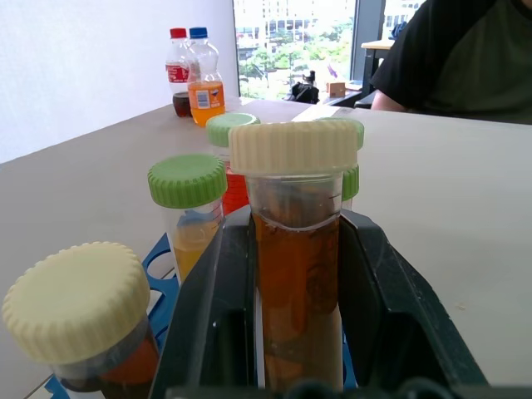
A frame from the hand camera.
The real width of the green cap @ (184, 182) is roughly 0.03 m.
